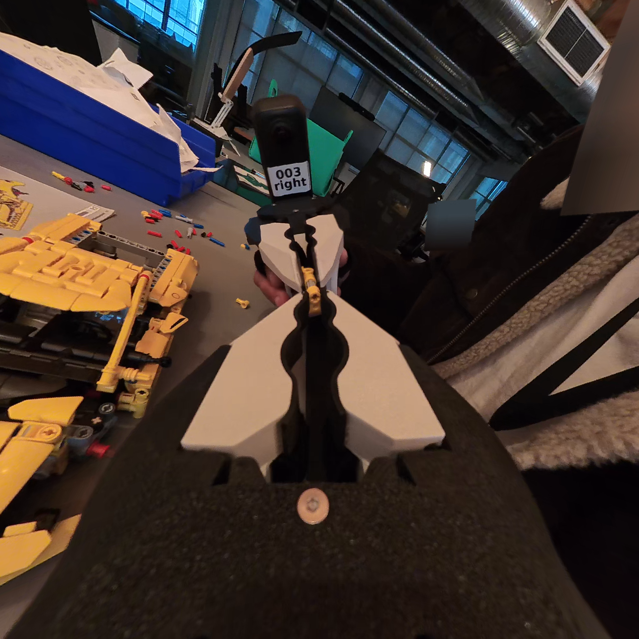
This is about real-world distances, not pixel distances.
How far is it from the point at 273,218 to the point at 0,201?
28.5 centimetres

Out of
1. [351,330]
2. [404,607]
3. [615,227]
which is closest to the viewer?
[404,607]

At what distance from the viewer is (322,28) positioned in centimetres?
485.6

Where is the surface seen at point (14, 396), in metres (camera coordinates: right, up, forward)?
(-0.142, -0.036, 0.125)

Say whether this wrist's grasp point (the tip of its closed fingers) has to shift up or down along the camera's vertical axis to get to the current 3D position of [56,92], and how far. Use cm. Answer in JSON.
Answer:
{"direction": "up", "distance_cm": 27.4}

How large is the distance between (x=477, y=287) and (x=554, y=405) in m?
0.144

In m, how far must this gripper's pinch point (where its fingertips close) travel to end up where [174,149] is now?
0.385

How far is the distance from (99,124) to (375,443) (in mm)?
520

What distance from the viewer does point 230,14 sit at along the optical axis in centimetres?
484.4

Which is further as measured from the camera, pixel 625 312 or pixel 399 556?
pixel 625 312

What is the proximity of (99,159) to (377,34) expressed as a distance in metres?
5.935

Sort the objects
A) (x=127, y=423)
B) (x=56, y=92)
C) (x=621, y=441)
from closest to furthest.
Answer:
(x=621, y=441) < (x=127, y=423) < (x=56, y=92)

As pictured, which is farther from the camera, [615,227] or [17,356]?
[615,227]

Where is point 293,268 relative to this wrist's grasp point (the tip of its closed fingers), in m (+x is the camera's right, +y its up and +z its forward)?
(-0.017, 0.018, 0.015)

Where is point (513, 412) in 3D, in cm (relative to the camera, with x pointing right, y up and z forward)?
(15.7, -7.5, 21.7)

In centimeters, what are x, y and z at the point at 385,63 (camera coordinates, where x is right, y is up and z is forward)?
(120.4, 463.6, 486.0)

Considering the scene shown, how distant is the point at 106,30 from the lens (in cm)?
329.9

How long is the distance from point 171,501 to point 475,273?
0.341m

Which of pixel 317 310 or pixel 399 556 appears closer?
pixel 399 556

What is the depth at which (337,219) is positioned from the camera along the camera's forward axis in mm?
223

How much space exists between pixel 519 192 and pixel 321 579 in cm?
38.1

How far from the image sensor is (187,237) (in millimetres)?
398

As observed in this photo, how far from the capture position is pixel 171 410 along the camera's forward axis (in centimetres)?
7.2

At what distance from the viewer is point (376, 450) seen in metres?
0.067

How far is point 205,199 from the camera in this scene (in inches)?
21.67

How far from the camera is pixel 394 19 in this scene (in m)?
3.850

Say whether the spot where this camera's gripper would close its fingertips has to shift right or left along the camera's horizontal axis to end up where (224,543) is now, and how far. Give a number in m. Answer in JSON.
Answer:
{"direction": "left", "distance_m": 0.016}
